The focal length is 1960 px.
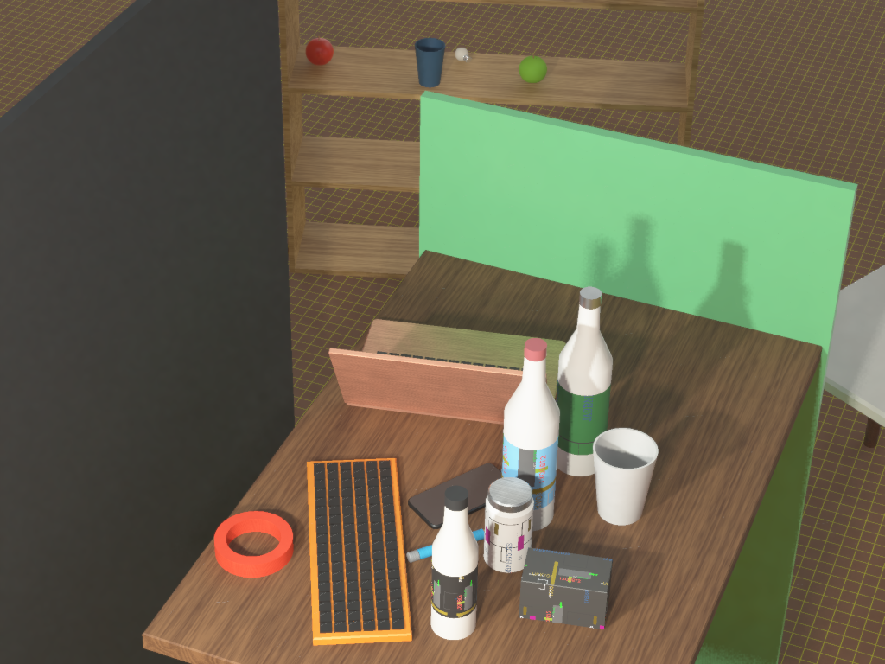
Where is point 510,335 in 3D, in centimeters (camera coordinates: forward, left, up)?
(310.8, -10.7, -0.5)

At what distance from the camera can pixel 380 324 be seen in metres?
3.125

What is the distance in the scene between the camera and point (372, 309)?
4513 millimetres

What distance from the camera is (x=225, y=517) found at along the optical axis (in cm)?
348.6

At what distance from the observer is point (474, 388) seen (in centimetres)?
283.6

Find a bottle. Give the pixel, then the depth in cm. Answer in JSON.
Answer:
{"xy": [583, 388], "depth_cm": 275.9}

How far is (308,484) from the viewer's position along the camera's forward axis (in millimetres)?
2812

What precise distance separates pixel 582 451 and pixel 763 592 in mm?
783

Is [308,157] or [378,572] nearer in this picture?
[378,572]

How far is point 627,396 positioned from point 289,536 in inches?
23.83

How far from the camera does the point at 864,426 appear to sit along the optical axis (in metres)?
4.200

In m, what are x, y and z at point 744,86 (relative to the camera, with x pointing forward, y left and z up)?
(5.365, -0.826, 0.672)

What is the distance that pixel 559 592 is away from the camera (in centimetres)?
258.3

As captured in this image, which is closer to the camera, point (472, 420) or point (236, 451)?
point (472, 420)

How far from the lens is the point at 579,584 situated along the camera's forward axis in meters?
2.580

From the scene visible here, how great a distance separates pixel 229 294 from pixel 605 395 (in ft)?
2.547

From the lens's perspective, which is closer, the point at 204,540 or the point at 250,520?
the point at 250,520

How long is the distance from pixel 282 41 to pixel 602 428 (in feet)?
5.677
